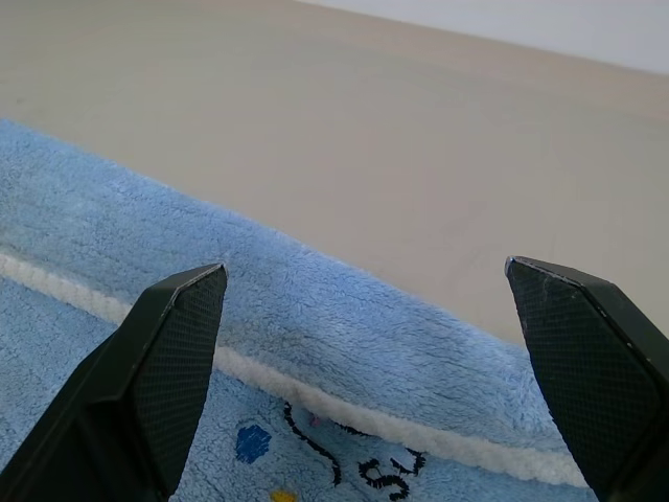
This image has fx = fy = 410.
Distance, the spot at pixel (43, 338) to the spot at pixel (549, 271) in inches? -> 6
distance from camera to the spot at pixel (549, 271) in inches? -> 3
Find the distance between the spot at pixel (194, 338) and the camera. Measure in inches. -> 3
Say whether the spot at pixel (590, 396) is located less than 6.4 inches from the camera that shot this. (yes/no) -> Yes.
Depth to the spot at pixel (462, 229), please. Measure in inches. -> 7
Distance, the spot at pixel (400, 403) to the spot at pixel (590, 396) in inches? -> 2
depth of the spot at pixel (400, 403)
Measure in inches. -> 5
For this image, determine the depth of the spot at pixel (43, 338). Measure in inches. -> 5
